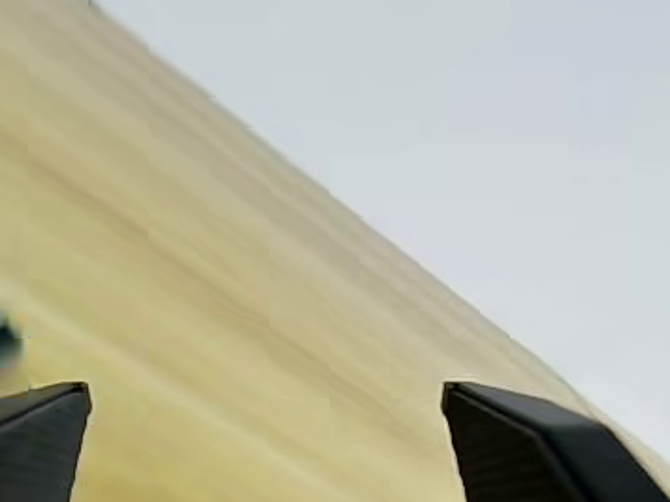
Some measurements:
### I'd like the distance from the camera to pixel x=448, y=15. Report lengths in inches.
about 24.9 in

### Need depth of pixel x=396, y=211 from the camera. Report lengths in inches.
about 27.8 in

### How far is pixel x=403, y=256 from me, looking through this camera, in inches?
about 28.8 in

